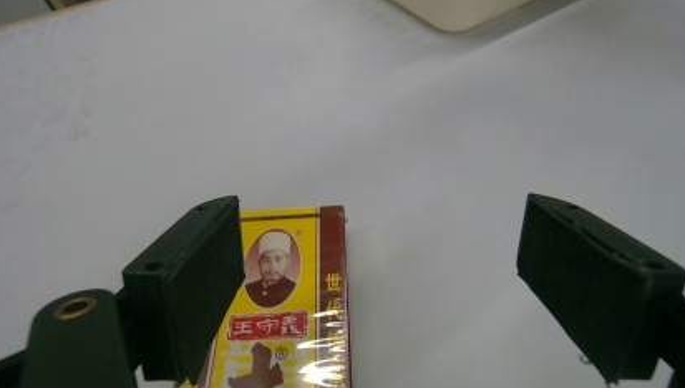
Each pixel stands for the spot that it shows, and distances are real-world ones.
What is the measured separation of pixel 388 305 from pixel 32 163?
0.730ft

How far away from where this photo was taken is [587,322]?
0.073 meters

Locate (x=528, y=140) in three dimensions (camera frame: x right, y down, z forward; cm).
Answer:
(10.6, -3.1, 20.4)

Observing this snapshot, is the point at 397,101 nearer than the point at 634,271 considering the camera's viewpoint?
No

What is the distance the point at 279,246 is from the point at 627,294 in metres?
0.112

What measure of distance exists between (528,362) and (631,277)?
0.090 m

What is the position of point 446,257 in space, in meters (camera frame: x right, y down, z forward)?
(0.048, 0.029, 0.164)

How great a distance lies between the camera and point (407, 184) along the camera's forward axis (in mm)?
190

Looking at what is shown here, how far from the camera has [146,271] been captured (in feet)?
0.208

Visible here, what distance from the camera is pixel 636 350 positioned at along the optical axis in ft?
0.210

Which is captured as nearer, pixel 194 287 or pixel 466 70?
pixel 194 287

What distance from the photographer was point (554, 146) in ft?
0.656

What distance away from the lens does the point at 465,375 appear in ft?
0.442

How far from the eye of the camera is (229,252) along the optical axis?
88 mm

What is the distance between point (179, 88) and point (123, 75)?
0.051m

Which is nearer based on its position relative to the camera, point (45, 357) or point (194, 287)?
point (45, 357)

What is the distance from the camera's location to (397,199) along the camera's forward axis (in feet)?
0.604

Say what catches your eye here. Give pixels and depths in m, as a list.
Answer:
- box (282,319): 0.128 m
